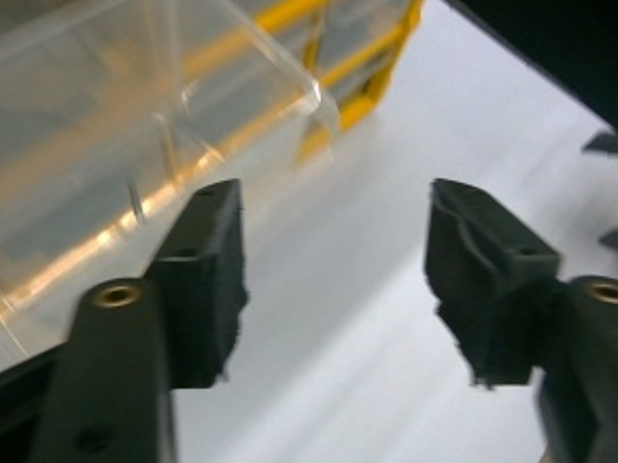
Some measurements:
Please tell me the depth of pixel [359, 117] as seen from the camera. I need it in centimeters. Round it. Estimated at 49 centimeters.
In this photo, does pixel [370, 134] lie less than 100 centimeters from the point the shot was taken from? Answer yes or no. yes
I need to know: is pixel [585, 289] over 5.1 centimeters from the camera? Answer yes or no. yes
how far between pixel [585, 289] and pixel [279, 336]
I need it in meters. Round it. Around 0.34 meters, point to point.
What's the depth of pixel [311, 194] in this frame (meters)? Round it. It's roughly 0.46 meters from the lens.
